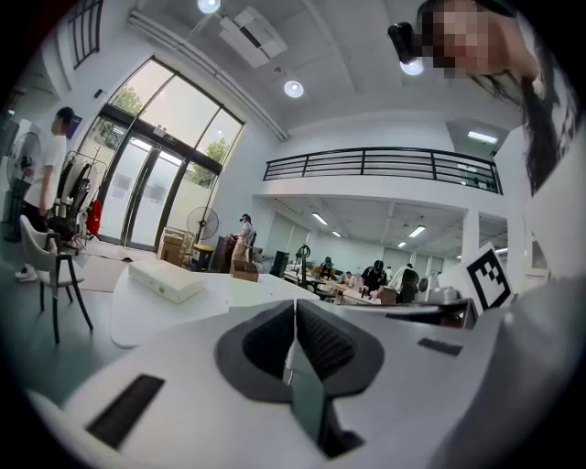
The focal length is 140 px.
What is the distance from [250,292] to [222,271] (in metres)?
2.686

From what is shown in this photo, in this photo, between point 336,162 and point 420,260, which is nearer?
point 336,162

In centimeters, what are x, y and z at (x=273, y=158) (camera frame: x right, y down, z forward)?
(-71.5, -262.5, 447.1)

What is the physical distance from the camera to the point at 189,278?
52.9cm

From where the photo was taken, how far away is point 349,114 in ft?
9.531

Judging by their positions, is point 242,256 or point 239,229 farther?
point 239,229

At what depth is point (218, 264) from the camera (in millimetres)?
3026

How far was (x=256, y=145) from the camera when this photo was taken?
395.8 cm

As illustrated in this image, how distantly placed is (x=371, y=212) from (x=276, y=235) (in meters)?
3.487

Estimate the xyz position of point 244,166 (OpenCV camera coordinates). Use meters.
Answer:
(-1.467, -2.000, 3.789)

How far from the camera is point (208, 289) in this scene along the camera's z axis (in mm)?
631

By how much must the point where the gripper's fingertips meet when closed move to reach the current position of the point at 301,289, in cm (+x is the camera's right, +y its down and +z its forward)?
(6.0, 43.7, 100.9)

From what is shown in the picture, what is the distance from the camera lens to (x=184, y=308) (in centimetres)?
40.8

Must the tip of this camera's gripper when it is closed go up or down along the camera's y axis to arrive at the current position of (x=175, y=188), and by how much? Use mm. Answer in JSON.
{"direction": "up", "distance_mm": 1107}

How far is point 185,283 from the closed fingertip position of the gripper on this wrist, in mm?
605

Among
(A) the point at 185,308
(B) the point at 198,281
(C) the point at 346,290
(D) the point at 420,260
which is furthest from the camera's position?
(D) the point at 420,260

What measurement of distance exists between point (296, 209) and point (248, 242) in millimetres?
2894

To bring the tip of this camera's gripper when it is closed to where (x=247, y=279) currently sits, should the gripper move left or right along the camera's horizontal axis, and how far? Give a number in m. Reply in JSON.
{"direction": "left", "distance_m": 0.344}

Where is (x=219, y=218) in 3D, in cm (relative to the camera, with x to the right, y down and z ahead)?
(-200.3, -37.9, 343.7)

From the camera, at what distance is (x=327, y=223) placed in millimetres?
5223

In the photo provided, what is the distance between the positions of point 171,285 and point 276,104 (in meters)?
5.414

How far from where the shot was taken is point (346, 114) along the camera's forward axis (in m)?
2.976

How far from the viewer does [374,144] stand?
2.566 meters

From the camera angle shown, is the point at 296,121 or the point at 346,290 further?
the point at 296,121

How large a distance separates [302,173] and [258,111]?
248.5 cm

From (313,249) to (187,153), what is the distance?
6.252 metres

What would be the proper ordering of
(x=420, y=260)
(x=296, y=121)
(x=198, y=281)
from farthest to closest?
1. (x=420, y=260)
2. (x=296, y=121)
3. (x=198, y=281)
